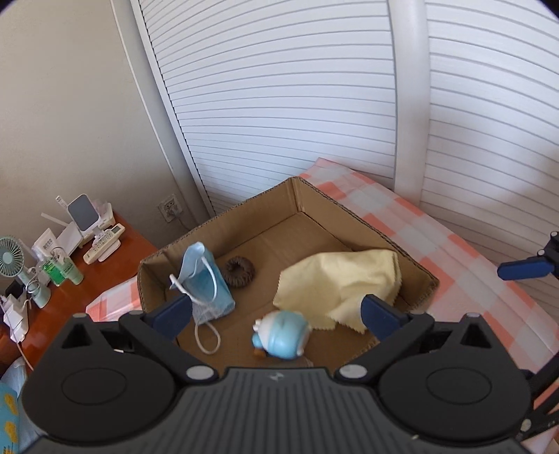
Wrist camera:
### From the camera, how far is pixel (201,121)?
Approximately 0.701 m

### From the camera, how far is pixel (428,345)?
Approximately 0.075 m

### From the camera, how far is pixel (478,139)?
Approximately 0.261 m

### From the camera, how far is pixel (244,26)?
Approximately 0.397 m

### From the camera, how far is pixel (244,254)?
Approximately 0.358 m

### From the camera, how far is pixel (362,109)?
Approximately 0.393 m

